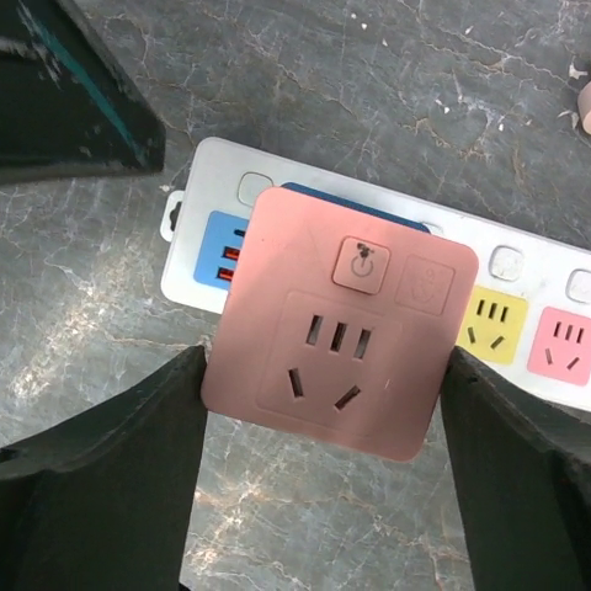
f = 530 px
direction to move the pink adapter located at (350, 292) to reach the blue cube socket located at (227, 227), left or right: left
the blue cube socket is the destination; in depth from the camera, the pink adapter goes farther
